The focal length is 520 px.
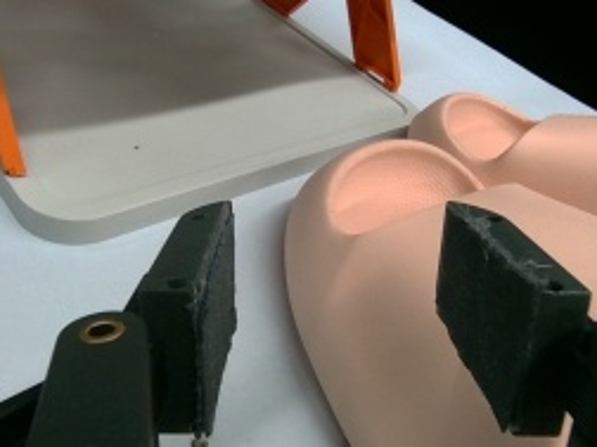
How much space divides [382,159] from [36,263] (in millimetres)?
136

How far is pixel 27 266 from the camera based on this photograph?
17.1 cm

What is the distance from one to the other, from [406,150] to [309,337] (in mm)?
97

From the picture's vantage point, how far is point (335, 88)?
0.316 meters

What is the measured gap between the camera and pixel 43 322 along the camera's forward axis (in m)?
0.158

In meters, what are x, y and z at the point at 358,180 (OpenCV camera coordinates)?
(0.024, -0.017, 0.207)

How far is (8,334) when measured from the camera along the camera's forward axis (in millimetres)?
152

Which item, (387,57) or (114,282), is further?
(387,57)

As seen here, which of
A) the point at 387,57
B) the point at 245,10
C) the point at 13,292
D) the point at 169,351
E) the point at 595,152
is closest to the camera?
the point at 169,351

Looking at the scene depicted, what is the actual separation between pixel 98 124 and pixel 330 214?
0.375 ft

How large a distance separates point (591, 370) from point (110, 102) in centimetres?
22.5

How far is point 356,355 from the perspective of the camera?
0.148 meters

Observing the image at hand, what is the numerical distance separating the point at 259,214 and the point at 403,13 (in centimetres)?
38.4

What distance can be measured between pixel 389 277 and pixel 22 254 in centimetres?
12.2

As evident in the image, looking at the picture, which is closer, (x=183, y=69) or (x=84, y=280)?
(x=84, y=280)

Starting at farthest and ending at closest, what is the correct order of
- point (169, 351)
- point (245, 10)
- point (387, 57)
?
point (245, 10), point (387, 57), point (169, 351)

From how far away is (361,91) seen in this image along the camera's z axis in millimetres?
326

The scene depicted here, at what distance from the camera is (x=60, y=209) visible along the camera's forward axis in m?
0.179

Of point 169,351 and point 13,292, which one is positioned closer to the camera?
point 169,351

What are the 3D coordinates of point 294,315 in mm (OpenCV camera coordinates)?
(-1, 31, 174)

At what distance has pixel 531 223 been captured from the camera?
0.148 meters

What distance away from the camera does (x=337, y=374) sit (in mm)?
151

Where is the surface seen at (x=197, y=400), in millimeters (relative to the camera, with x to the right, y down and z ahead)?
(-14, 25, 73)
